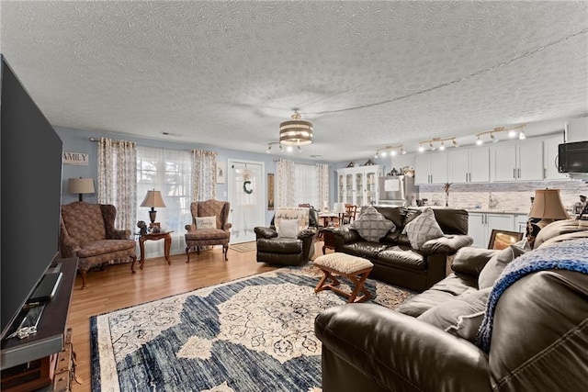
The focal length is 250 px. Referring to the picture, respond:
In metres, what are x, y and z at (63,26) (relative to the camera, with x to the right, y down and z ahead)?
(-1.49, -1.10, 1.62)

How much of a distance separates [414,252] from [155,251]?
455 centimetres

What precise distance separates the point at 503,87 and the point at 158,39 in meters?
3.19

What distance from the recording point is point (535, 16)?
59.5 inches

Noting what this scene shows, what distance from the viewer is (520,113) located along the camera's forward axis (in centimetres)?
333

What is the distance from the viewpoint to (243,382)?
62.7 inches

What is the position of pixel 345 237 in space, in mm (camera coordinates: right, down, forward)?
(782, 623, 3756)

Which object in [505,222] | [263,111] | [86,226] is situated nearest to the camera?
[263,111]

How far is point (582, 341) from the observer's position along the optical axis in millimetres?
541

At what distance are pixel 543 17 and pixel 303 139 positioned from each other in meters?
2.17

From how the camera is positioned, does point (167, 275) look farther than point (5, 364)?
Yes

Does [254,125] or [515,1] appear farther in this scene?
[254,125]

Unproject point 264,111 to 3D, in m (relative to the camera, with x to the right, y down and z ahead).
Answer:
(-0.39, -1.10, 3.24)

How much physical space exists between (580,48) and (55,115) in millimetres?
5618

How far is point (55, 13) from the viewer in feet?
4.93

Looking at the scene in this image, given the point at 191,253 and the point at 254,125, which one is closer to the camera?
the point at 254,125

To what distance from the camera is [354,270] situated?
2.62 meters

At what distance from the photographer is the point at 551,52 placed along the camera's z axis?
1916 mm

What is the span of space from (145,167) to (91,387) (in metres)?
4.03

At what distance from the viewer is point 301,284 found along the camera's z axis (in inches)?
128

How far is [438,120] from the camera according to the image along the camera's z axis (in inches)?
145

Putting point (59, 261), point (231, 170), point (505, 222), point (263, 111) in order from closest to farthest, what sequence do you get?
point (59, 261) → point (263, 111) → point (505, 222) → point (231, 170)

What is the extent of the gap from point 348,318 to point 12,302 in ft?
4.18
